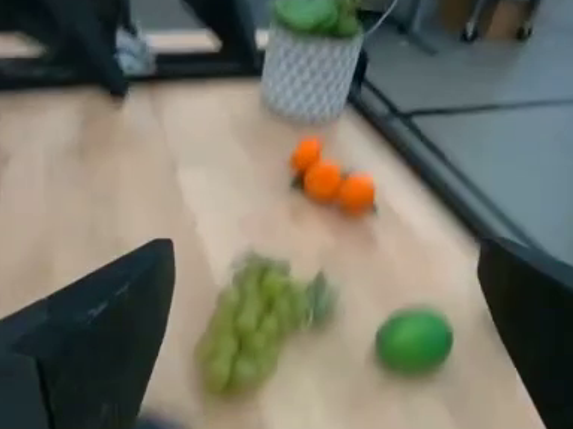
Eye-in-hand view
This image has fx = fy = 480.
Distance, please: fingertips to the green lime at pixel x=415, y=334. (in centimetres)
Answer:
31.7 cm
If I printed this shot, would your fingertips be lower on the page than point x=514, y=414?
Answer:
no
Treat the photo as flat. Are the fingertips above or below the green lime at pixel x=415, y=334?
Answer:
above
